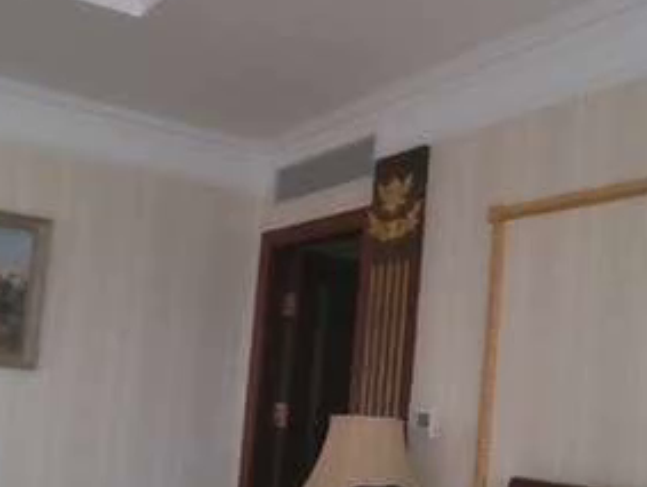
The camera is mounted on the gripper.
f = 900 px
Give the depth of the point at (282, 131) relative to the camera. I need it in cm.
394.0 cm.

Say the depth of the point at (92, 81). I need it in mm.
Roughly 3476 mm.

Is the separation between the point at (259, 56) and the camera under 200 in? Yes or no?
Yes.

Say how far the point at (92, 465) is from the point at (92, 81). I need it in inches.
My estimate is 59.8 in.

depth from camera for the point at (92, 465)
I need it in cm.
Estimated at 357.9 cm.

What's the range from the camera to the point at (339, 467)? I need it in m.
Roughly 2.677 m.

